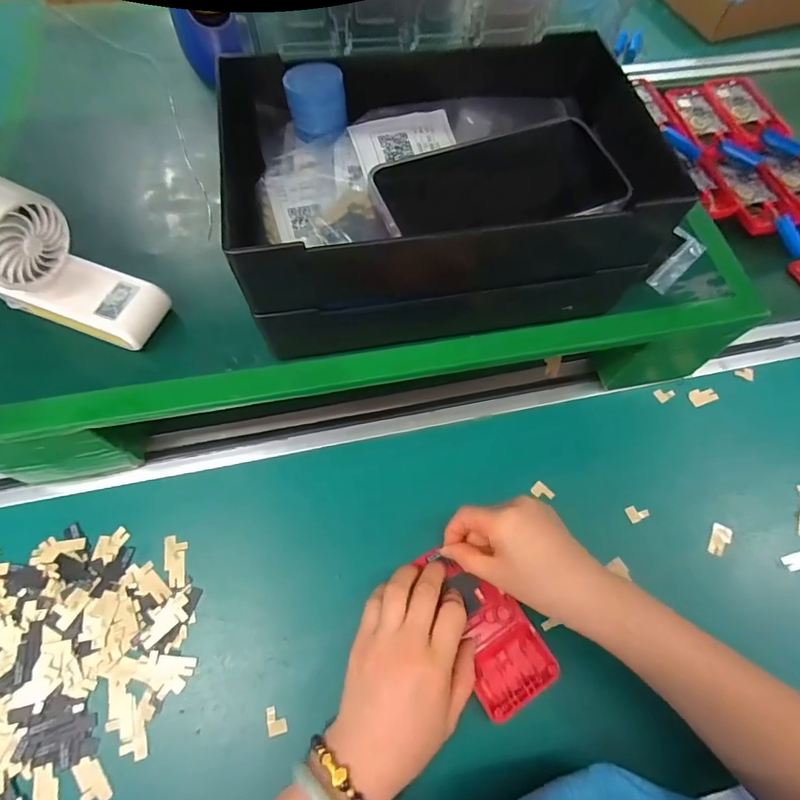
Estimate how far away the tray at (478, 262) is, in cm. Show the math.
Edges: (222, 219), (695, 188)
True span ~ 33.7 cm
Span in the image = sqrt((695 - 222)**2 + (219 - 188)**2) = 474 px
Focal length ~ 460 px
Distance = focal length * true span / span in the image = 460 * 33.7 / 474 = 32.7 cm
